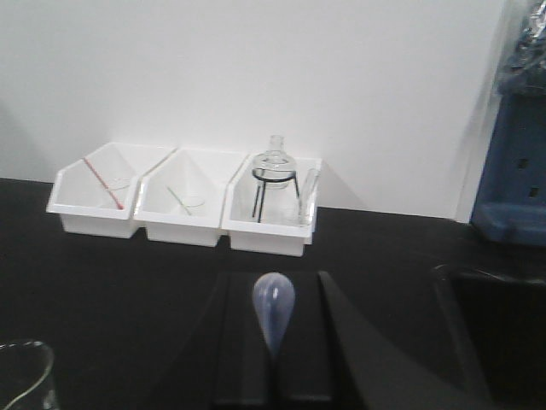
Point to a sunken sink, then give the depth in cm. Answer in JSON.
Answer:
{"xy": [495, 334], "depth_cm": 58.1}

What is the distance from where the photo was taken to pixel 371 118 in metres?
0.838

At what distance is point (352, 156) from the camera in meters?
0.877

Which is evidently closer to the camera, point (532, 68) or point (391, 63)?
point (532, 68)

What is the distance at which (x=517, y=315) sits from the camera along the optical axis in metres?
0.620

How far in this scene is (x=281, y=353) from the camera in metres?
0.086

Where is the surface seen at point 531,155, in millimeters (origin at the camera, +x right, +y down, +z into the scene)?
(477, -67, 787)

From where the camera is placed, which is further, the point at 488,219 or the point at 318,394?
the point at 488,219

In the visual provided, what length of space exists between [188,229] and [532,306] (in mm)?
562

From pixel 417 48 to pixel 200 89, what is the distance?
0.427m

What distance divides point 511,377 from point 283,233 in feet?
1.194

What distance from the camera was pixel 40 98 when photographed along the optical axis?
933mm

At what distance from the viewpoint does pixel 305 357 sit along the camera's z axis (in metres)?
0.086

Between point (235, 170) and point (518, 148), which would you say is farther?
point (235, 170)

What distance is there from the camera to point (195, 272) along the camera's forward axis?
0.695 m

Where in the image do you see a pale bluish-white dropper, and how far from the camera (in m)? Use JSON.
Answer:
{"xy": [273, 309], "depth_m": 0.098}

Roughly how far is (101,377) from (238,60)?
1.961 ft

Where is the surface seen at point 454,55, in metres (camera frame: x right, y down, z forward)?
(0.328, -0.247, 0.771)

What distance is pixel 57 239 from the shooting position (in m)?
0.778
